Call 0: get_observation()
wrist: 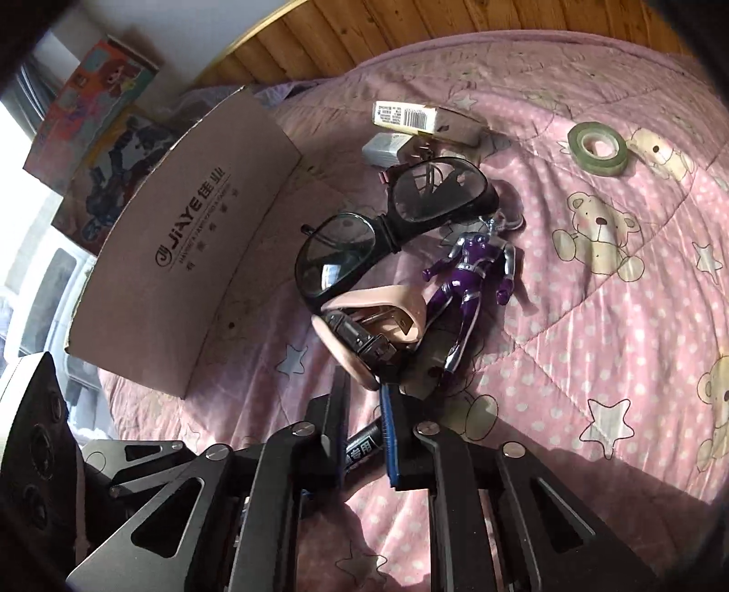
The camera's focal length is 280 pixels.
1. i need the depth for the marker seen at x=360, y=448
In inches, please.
4.4
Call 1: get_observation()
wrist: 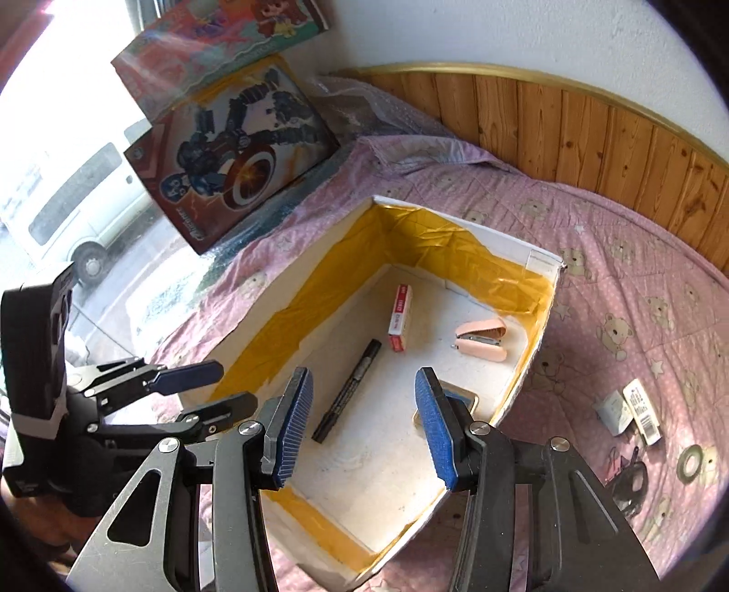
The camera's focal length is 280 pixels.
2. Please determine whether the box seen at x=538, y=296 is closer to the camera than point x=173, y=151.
Yes
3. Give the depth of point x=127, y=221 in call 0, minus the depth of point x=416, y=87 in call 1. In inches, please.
-13.4
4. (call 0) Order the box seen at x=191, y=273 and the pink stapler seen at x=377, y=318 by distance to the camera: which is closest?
pink stapler
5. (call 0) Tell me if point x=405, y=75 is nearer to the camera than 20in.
Yes
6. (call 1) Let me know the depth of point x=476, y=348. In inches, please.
11.0
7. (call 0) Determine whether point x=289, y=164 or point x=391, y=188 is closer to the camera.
point x=391, y=188
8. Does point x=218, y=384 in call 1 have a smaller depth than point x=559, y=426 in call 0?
No
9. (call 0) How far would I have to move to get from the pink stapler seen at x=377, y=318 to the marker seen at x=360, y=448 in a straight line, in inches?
2.4
